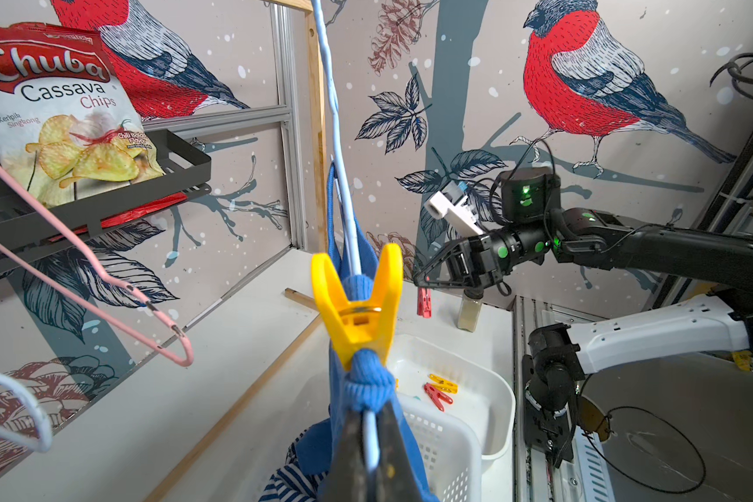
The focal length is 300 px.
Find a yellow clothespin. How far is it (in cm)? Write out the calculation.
Position in the image: (360, 322)
Edge pixels: (320, 314), (398, 302)
Size in pixels = √((398 − 320)² + (314 − 302)²) = 79 px
Real size ≈ 2.4 cm
Distance = focal length × real size / size in pixels = 300 × 2.4 / 79 = 9.1 cm
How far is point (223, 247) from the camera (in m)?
0.83
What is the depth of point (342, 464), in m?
0.07
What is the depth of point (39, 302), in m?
0.49
